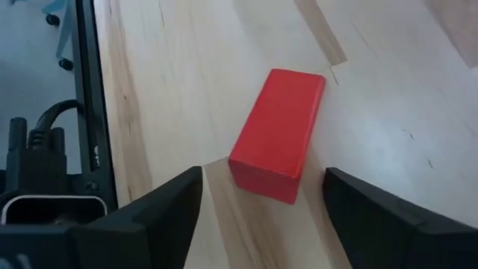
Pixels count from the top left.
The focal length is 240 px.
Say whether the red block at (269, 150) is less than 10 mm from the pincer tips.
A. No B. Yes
A

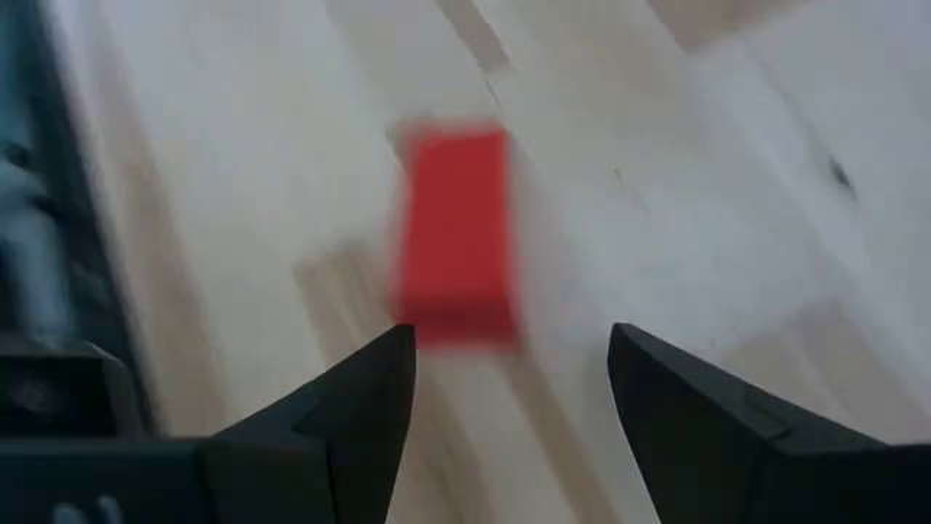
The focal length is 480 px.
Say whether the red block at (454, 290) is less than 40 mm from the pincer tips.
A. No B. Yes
B

